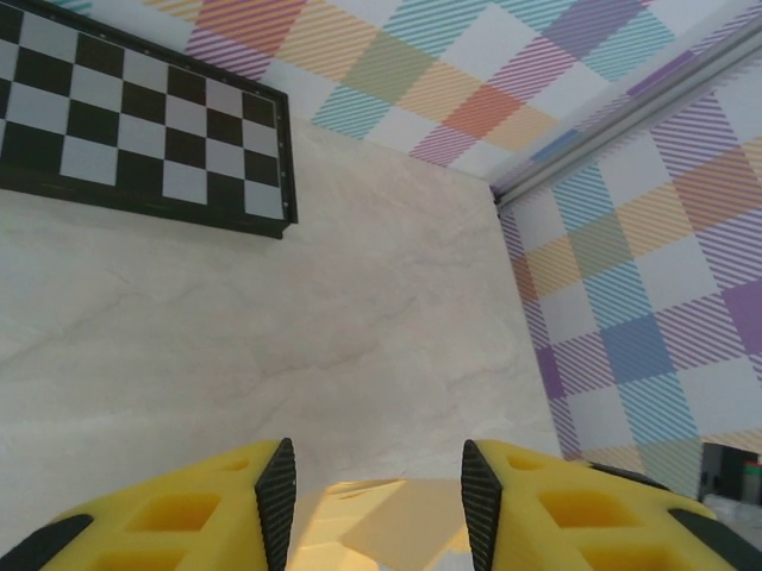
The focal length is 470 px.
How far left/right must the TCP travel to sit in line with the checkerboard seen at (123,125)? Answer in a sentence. Compared with the fingertips, the checkerboard seen at (123,125) sits off to the side by 9.1 in left.
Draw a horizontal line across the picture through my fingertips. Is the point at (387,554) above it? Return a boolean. False.
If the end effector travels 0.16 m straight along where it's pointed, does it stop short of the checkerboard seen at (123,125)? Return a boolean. True
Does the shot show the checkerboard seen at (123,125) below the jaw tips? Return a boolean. False.
